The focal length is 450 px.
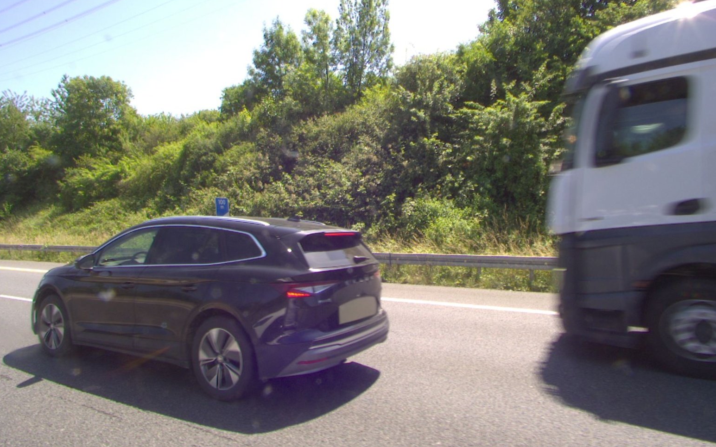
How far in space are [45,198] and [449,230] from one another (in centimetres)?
3539

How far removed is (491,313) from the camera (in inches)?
324

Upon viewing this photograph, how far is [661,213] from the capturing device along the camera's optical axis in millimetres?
4816

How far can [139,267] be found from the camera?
4.58 m

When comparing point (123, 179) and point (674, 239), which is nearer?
point (674, 239)

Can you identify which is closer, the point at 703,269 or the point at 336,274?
the point at 336,274

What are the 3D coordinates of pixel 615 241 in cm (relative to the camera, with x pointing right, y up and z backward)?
(273, -19, -498)

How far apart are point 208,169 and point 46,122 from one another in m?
26.7

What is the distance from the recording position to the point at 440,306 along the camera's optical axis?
8.91m

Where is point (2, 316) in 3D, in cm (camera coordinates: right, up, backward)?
(-624, -157, -766)

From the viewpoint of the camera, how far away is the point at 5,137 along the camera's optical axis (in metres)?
41.0

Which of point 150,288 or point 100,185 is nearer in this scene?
point 150,288

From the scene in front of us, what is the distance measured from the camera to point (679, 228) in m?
4.77

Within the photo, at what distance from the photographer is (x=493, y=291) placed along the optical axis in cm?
1131

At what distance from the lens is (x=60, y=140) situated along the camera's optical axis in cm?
3551

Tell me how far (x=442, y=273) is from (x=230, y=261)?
9521 mm

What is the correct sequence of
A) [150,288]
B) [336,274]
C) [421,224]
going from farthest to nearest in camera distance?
[421,224], [150,288], [336,274]

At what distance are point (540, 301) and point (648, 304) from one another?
4.95 metres

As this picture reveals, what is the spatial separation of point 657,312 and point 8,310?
10.2 meters

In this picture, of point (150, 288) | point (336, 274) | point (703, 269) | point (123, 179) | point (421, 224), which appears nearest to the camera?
point (336, 274)

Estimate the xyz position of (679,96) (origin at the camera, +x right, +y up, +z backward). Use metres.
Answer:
(4.55, 1.73, -6.71)

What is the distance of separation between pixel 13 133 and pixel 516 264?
164 feet

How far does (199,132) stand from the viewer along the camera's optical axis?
28.7 meters
